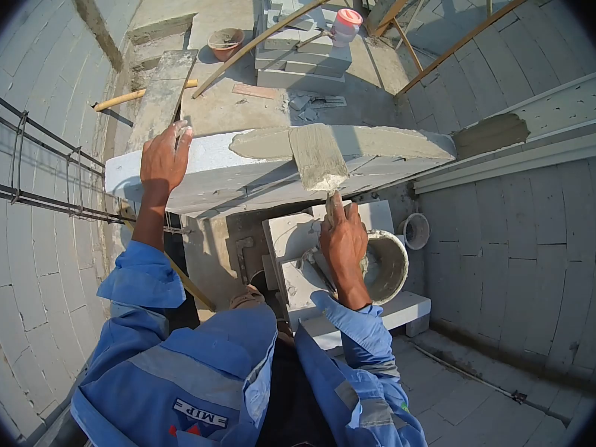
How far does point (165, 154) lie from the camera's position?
33.3cm

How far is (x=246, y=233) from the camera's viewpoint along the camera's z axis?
1.325m

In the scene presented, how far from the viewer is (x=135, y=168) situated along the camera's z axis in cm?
35.6

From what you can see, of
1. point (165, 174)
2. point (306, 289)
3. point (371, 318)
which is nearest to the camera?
point (165, 174)

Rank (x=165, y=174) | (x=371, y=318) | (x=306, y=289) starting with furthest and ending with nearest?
(x=306, y=289)
(x=371, y=318)
(x=165, y=174)

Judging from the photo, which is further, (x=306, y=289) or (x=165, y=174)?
(x=306, y=289)

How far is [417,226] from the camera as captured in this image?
5.129ft

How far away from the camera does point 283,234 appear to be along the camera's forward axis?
0.986m

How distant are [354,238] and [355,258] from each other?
40 mm

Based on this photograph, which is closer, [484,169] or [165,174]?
[165,174]

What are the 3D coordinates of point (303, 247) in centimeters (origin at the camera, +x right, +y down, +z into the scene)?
(2.5, 10.3, 98.4)

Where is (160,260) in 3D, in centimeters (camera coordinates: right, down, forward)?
(-24.2, 6.5, 34.7)

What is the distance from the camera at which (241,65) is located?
1.354m

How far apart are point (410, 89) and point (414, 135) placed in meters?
1.323

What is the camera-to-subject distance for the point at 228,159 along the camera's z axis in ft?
1.334

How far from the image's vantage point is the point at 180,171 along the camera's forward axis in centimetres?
35.8

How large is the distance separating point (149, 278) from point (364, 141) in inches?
19.79

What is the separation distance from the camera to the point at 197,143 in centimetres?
39.9

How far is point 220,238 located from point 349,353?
1118 millimetres

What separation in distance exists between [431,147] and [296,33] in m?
1.038

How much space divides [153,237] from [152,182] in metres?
0.097

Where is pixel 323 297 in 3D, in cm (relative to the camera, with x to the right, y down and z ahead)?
(5.2, 14.9, 44.0)

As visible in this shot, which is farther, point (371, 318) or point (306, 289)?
point (306, 289)
